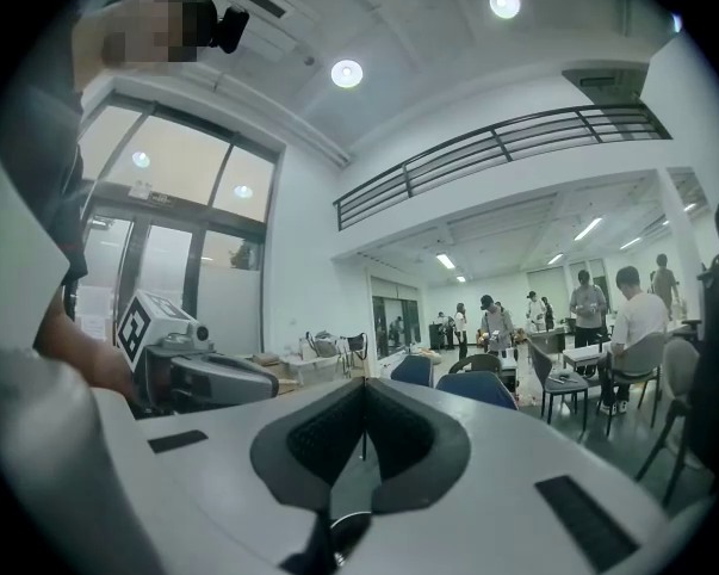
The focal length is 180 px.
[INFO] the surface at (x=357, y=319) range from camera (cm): 417
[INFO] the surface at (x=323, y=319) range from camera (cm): 340
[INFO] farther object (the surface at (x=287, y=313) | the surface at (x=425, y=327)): surface at (x=425, y=327)
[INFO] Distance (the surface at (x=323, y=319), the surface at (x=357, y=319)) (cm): 100
